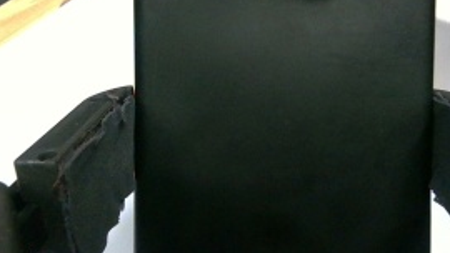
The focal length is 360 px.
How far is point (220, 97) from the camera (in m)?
0.080
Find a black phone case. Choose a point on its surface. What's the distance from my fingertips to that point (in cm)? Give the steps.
Where the fingertips would meet: at (275, 120), depth: about 11.4 cm
Black phone case: at (282, 147), depth: about 8.0 cm
Forward = object depth - fingertip depth = 8.0 - 11.4 = -3.4 cm
Right of the fingertips: about -0.1 cm
Down from the fingertips: about 0.4 cm
Straight-line distance = sqrt(forward^2 + right^2 + down^2) = sqrt((-3.4)^2 + (-0.1)^2 + 0.4^2) = 3.4 cm
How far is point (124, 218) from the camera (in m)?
0.234
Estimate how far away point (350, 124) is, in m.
0.080
